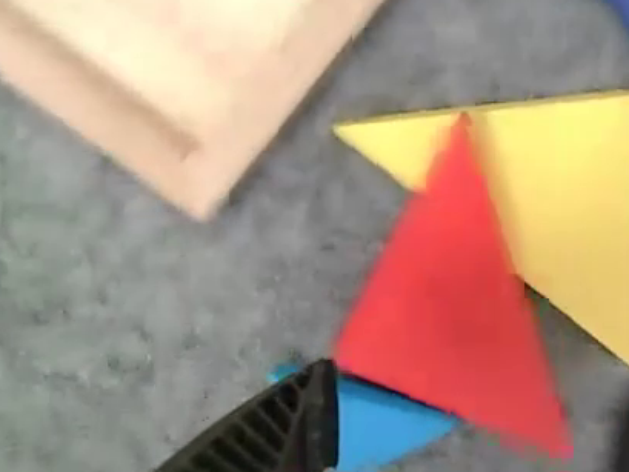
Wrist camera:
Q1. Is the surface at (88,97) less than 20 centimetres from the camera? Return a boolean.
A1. True

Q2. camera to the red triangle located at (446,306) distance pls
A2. 16.3 centimetres

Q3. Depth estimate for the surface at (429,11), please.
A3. 15.5 centimetres

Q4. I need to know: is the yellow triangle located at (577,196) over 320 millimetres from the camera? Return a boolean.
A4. False

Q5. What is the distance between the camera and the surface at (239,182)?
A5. 16.6 centimetres

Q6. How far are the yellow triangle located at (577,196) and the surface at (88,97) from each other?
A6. 11.0 centimetres

